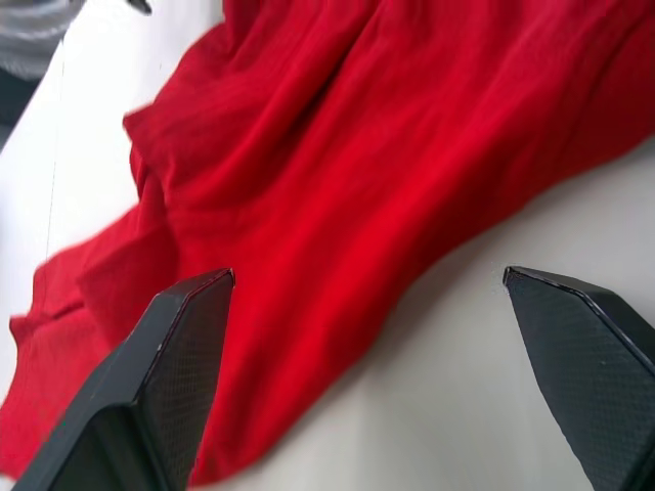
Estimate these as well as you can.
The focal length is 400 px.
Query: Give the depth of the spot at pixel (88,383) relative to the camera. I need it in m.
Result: 0.058 metres
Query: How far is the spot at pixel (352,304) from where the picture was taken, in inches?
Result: 4.3 inches
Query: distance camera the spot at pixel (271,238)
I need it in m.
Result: 0.152 metres
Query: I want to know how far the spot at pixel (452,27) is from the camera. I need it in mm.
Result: 125 millimetres
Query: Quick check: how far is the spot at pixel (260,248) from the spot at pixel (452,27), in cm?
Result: 10.0 centimetres
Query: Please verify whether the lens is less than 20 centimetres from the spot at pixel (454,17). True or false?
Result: true
